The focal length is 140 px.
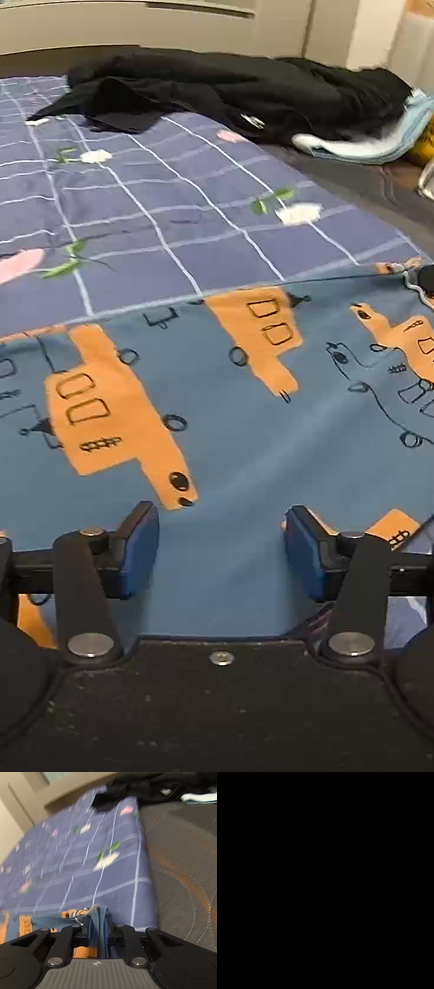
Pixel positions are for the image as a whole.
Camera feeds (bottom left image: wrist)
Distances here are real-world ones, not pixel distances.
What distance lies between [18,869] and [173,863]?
54.9 centimetres

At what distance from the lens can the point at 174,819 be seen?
1.215ft

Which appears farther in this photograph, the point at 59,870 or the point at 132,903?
the point at 59,870

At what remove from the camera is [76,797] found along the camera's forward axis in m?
1.537

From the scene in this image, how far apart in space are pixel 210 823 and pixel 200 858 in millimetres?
170

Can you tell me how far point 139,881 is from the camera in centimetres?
18.5

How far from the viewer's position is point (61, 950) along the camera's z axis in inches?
2.42

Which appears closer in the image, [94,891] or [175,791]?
[94,891]

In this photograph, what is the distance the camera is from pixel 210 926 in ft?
0.492

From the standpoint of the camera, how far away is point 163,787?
496 mm

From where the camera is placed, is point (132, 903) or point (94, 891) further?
point (94, 891)

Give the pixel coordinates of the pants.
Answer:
(95, 925)

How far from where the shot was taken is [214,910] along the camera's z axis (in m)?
0.163

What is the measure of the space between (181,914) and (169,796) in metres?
0.497

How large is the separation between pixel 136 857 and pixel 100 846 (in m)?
0.125

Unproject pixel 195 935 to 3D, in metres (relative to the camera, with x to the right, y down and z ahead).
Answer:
(0.115, 0.069, 0.152)

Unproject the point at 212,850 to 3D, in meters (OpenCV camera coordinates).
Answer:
(0.218, -0.063, 0.239)

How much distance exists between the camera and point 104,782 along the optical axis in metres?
1.346
